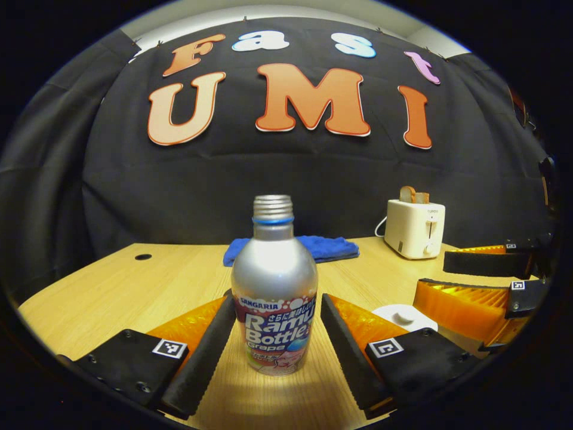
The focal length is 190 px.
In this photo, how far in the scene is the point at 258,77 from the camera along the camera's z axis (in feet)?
1.395

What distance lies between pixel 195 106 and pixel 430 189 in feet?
2.744

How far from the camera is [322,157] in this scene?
1.738 ft

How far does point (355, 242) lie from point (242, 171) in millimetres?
423

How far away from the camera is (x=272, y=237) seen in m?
0.120

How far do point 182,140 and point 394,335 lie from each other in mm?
607

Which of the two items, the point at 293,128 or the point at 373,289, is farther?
the point at 293,128

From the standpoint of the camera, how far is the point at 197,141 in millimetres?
457

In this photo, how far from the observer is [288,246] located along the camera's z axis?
0.397ft

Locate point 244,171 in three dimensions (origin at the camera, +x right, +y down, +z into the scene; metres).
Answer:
(-0.115, -0.139, 0.507)

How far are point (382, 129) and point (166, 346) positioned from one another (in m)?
0.732

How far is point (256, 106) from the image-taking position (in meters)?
0.455

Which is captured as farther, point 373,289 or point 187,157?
point 187,157

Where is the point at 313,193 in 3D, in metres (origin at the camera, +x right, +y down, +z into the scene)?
(0.080, -0.071, 0.556)

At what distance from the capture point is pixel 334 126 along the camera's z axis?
1.645 feet

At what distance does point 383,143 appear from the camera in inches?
21.54

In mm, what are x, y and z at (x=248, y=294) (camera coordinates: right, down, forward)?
(-24, 58, 110)

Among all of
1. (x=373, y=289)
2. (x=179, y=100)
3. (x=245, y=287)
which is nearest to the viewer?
(x=245, y=287)

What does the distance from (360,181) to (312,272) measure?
528 mm

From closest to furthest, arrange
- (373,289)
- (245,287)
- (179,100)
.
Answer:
1. (245,287)
2. (373,289)
3. (179,100)

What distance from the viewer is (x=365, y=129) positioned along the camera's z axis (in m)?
0.521

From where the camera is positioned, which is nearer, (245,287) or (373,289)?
(245,287)

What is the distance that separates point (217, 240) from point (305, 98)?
55.8 centimetres
